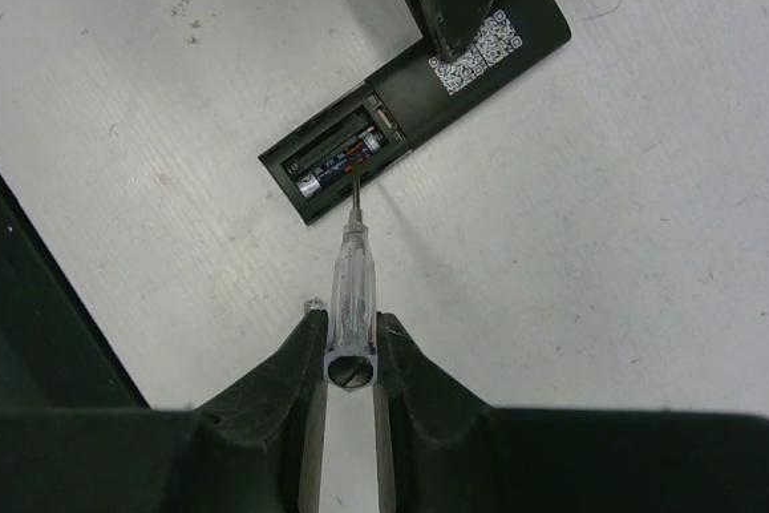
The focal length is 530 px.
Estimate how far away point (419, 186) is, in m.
0.254
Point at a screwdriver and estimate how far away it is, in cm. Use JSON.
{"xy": [352, 332], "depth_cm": 12.4}
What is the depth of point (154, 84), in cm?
24.9
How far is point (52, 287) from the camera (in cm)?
25.6
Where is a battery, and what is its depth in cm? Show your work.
Location: (367, 144)
Endpoints: (301, 193), (380, 133)
Size in pixels = √((380 − 301)² + (193 − 133)²) = 99 px
True size ≈ 4.6 cm
Distance from the camera = focal length × true size / size in pixels = 530 × 4.6 / 99 = 24.6 cm
